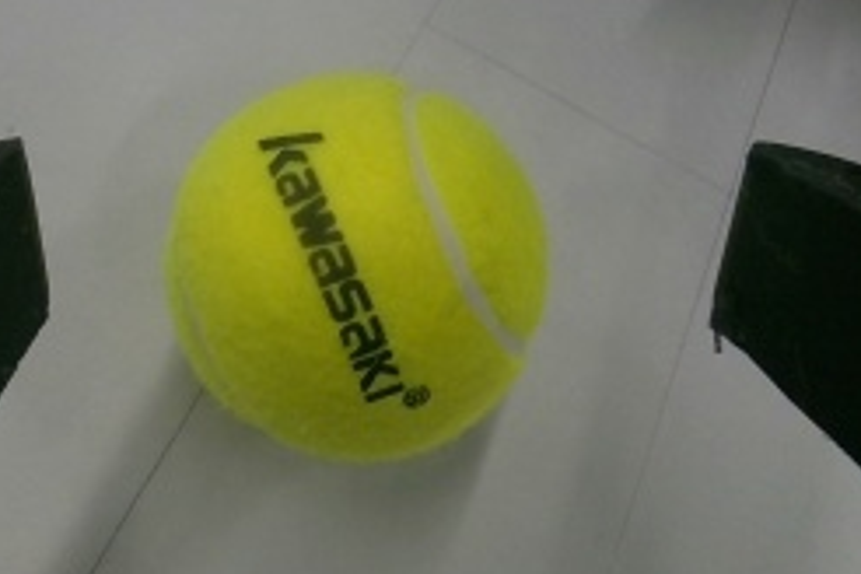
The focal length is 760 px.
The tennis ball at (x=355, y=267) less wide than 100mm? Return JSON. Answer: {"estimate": true}
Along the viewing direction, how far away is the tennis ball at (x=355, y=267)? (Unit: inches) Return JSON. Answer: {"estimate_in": 4.1}
